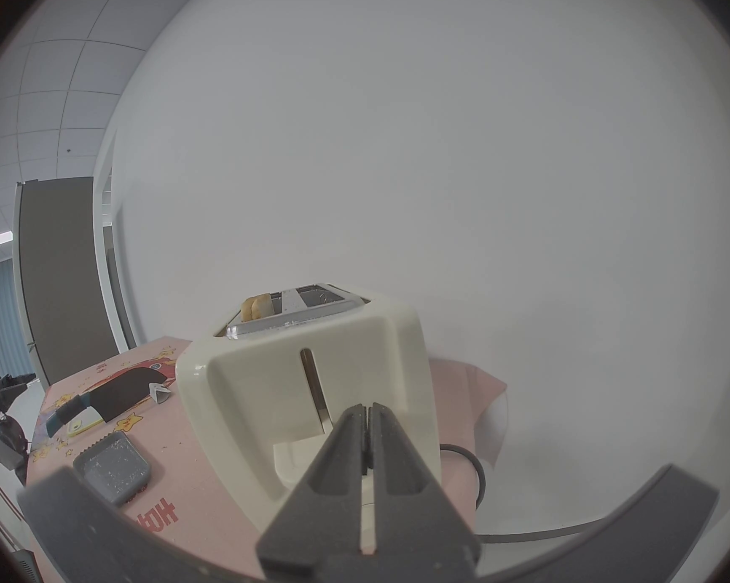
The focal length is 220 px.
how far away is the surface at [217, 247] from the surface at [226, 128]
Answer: 11.9 in
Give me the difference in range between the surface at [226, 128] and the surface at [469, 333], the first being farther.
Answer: 3.9 in
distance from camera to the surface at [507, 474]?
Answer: 12.4 in
